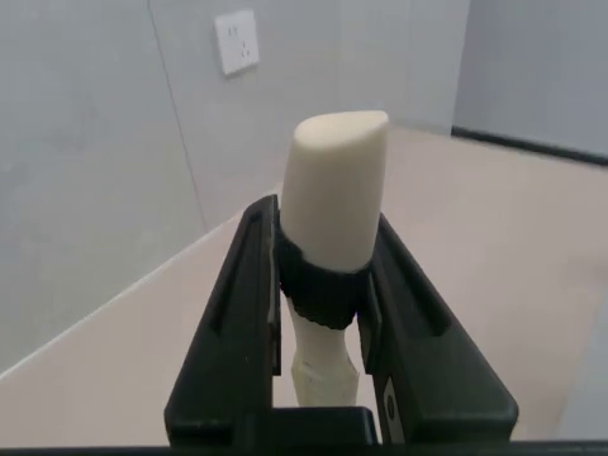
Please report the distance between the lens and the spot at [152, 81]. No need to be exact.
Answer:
23 in.
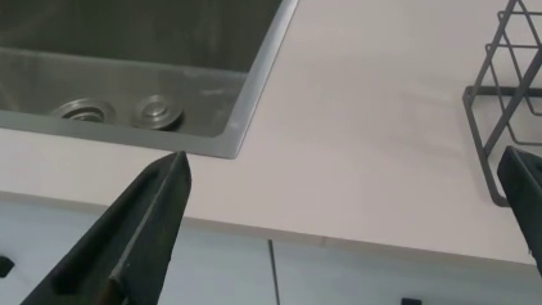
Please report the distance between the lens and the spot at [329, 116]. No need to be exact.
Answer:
17 in.
